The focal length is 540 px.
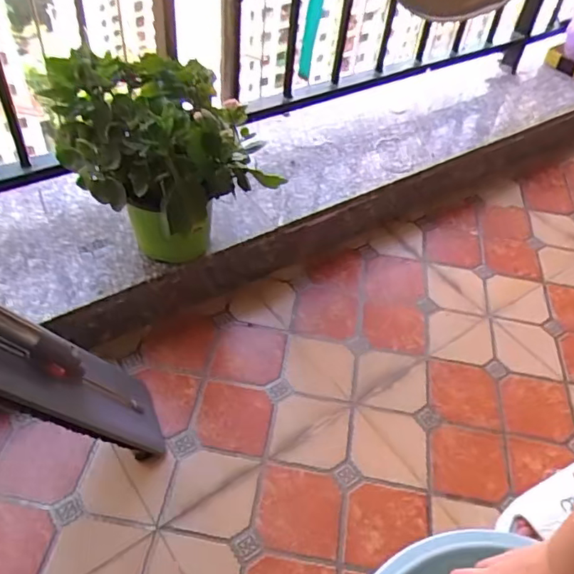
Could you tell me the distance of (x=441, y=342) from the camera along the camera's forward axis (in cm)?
84.7

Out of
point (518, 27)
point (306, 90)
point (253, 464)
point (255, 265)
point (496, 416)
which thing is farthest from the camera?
point (518, 27)

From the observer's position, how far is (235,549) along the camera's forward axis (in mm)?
614

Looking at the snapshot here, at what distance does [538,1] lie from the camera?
1.224m

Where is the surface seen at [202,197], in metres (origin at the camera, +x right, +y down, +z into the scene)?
(-0.107, -0.113, 0.684)

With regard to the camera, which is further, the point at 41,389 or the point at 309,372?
the point at 309,372

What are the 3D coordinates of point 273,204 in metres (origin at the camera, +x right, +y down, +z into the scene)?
(-0.022, -0.136, 0.897)

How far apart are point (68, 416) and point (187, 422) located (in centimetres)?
20.0

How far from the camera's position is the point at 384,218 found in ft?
3.382

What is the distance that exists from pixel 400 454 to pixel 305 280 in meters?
0.323

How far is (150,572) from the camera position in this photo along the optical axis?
1.942ft

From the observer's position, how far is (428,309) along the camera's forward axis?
88.7 centimetres

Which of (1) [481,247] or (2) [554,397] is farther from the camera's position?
(1) [481,247]

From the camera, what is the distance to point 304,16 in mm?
735

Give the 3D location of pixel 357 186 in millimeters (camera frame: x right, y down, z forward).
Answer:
(124, -175, 948)

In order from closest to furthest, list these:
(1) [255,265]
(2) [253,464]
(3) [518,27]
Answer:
(2) [253,464], (1) [255,265], (3) [518,27]

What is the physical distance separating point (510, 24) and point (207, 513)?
1241mm

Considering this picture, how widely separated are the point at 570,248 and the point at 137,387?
827 mm

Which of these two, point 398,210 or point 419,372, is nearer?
point 419,372

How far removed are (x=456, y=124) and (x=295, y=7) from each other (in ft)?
1.934

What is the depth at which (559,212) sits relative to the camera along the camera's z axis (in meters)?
1.110

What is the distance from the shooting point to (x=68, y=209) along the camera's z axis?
85.1cm

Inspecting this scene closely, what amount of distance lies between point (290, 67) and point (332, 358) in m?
0.482
